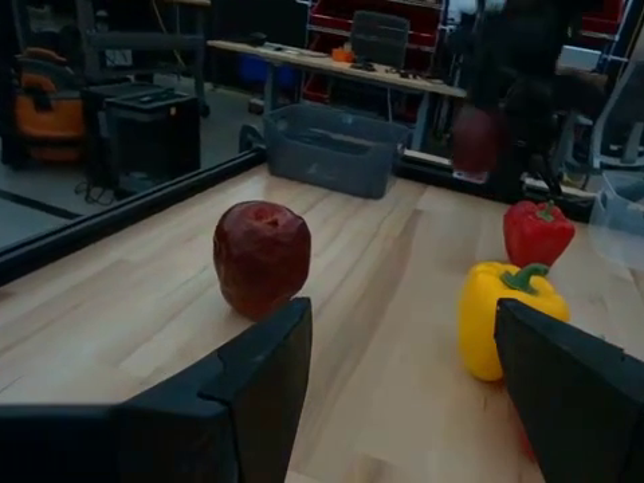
Is the pixel column number of the yellow pepper @ (497, 281) lower than that of the image's centre column?

no

If you stood where the camera is, facing the same way, which way, left or right, would you turn your head to look straight at the red pepper @ (538, 230)?

right

Suppose the red pepper @ (538, 230) and a cup placed at the exact middle of the image trade positions. Which way does the cup travel, left or right?

right

